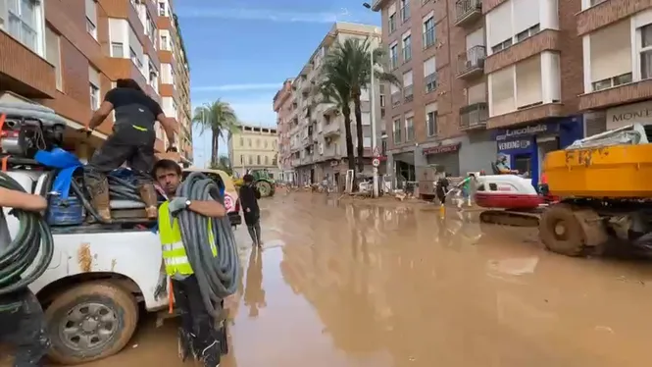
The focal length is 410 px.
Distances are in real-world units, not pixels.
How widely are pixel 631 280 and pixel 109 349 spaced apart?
682 centimetres

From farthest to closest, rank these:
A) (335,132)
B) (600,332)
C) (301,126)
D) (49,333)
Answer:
1. (301,126)
2. (335,132)
3. (600,332)
4. (49,333)

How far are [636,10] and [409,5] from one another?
65.0 ft

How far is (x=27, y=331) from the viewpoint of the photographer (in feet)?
9.00

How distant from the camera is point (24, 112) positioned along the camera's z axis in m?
3.57

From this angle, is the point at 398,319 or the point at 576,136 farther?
the point at 576,136

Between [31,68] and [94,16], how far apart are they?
984cm

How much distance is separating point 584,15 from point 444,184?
353 inches

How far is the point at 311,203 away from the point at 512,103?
1252 centimetres

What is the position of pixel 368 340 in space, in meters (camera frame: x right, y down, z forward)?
(0.42, 1.54, 4.02)

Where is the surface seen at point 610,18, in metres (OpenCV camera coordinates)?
(10.96, -6.37, 15.70)

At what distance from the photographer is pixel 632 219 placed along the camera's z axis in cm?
676

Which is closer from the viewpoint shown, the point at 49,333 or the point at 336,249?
the point at 49,333

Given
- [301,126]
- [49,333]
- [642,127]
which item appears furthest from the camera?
[301,126]

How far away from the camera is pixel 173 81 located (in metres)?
39.4

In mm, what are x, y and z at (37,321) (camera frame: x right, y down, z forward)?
(-1976, 944, 2791)

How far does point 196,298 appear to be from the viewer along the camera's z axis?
3.10 meters

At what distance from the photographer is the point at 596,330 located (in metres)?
4.09

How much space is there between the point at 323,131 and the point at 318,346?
51.7 metres

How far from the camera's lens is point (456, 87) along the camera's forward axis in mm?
26500

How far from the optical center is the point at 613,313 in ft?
15.1

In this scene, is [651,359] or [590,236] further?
[590,236]

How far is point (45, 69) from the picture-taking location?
11.5 meters
